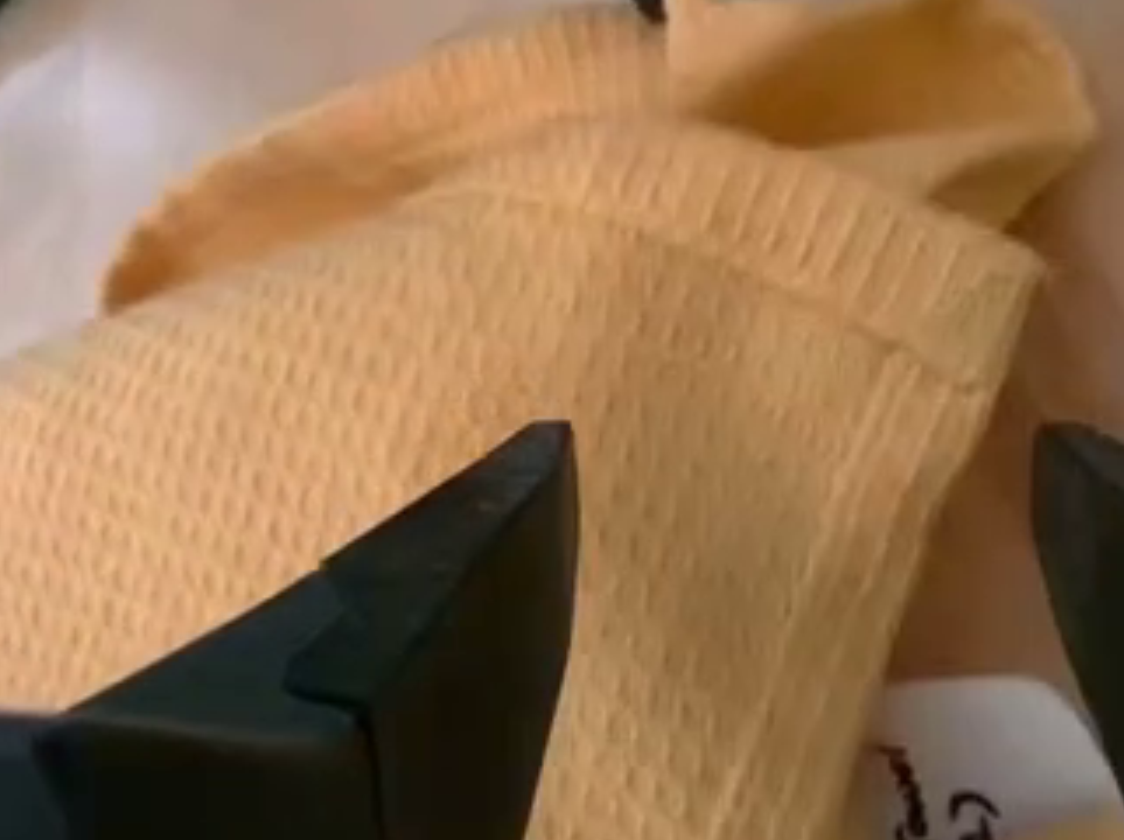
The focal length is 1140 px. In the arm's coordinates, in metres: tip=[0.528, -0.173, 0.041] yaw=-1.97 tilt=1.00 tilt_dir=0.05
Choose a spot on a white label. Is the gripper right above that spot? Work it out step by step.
White label: pixel (957, 824)
Where the gripper would land: (878, 515)
Gap right in the picture ~ -0.005 m (measured parallel to the ground, though from here the point appears right of the landing spot)
Gap up in the picture ~ -0.027 m
Picture right, in the arm's axes = (cos(yaw), sin(yaw)) = (cos(-1.97), sin(-1.97)) = (-0.389, -0.921)
Picture up, in the arm's axes = (-sin(yaw), cos(yaw)) = (0.921, -0.389)
Move = gap right * picture right + gap up * picture up = -0.005 * (-0.389, -0.921) + (-0.027) * (0.921, -0.389) = (-0.023, 0.015) m
New position = tip + move = (0.528, -0.173) + (-0.023, 0.015) = (0.505, -0.158) m
Length of the move = sqrt((-0.023)**2 + 0.015**2) = 0.027 m
Lined up (within 0.02 m)? 0.027 >= 0.02, so no
